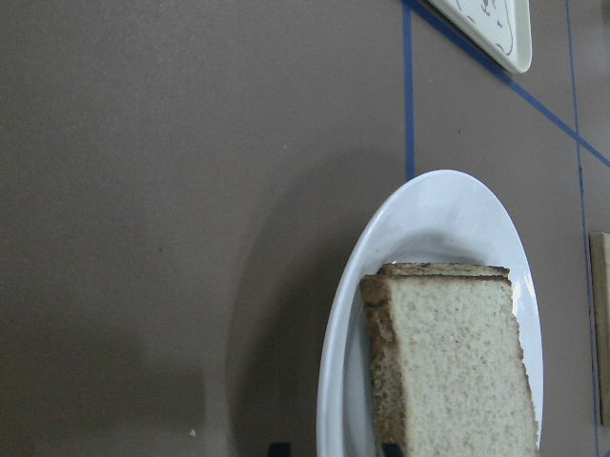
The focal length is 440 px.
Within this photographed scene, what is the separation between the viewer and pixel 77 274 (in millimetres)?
138

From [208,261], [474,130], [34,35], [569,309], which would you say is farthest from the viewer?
[569,309]

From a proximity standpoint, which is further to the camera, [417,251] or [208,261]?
[417,251]

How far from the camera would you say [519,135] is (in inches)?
16.45

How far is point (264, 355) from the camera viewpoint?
0.187m

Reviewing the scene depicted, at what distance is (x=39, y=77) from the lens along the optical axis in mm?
135

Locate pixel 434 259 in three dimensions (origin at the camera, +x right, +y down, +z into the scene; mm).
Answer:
(76, 17, 260)

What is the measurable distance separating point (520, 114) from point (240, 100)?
0.336 meters

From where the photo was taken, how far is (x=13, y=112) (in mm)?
129

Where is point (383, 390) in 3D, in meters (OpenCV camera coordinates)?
(0.032, 0.066, 0.184)

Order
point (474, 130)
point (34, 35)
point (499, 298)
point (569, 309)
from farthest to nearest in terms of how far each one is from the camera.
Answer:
point (569, 309) → point (474, 130) → point (499, 298) → point (34, 35)

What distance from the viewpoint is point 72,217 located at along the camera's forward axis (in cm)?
13.9

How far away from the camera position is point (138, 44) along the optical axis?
15.8 cm

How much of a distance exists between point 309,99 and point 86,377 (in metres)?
0.153

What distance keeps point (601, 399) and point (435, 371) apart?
19.55 inches

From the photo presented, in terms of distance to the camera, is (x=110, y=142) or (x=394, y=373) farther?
(x=394, y=373)

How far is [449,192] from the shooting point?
239 mm

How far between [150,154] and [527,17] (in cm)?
41.9

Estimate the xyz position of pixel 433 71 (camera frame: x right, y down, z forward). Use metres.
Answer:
(0.088, -0.110, 0.307)

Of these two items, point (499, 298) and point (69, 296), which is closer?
point (69, 296)

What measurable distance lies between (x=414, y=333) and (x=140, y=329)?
11.0 centimetres

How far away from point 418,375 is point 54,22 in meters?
0.185

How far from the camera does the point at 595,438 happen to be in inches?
20.78
